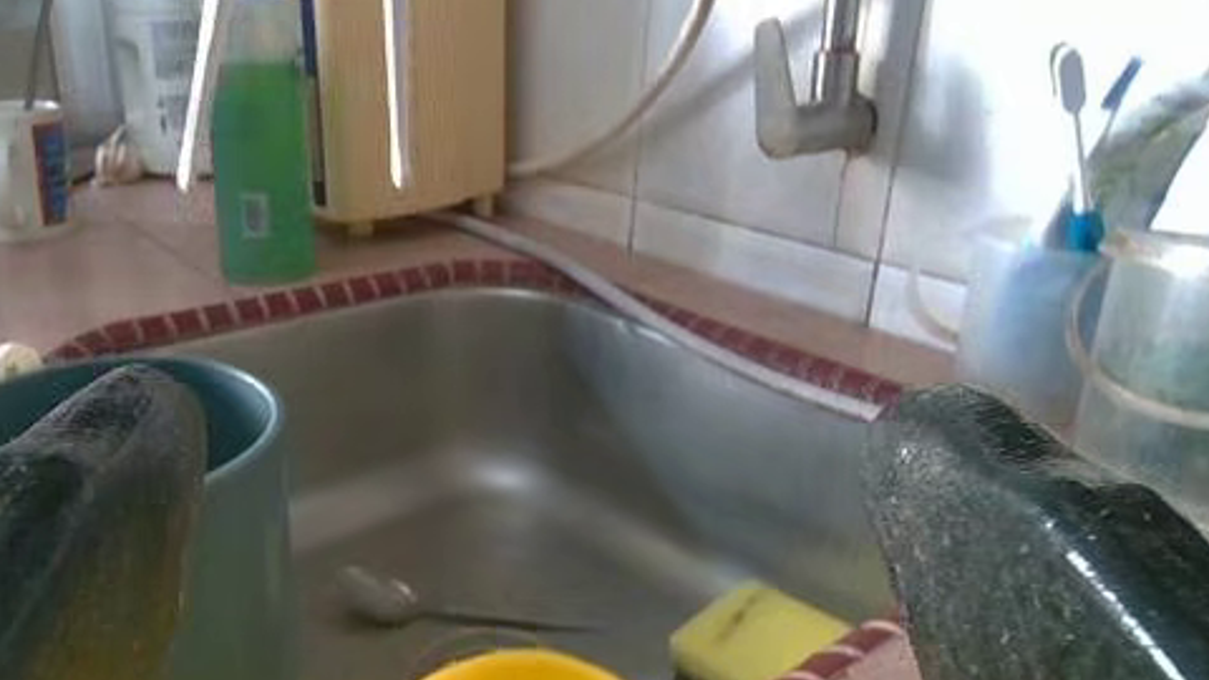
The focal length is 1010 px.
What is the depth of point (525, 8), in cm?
75.5
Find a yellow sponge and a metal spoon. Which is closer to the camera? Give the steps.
Yellow sponge: at (754, 633), depth ≈ 51.7 cm
Metal spoon: at (381, 598), depth ≈ 58.8 cm
Comparison: 51.7 < 58.8
Closer to the camera: yellow sponge
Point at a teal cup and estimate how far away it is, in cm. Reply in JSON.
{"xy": [235, 653], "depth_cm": 21.7}
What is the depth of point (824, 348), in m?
0.540
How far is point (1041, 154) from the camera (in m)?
0.483
